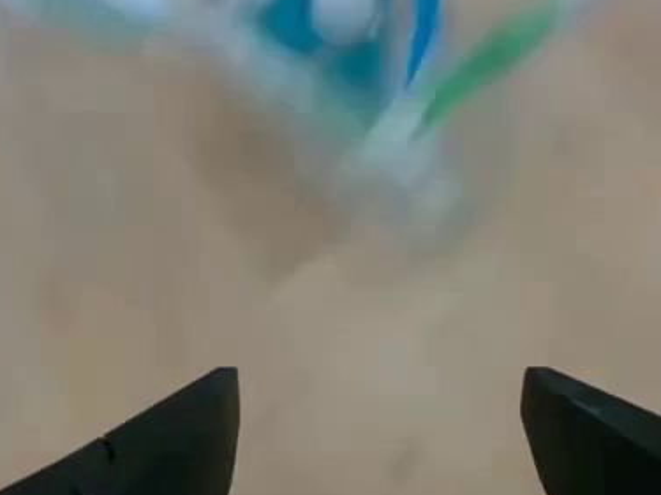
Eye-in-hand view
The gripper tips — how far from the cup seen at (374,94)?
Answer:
It measures 201 mm.
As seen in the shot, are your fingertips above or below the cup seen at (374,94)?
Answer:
The fingertips appear below the cup seen at (374,94) in the shot.
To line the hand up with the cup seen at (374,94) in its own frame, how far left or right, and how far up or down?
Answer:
It's 12 mm to the right and 48 mm up in the gripper's frame.
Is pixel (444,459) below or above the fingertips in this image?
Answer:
In the image, pixel (444,459) is below the fingertips.
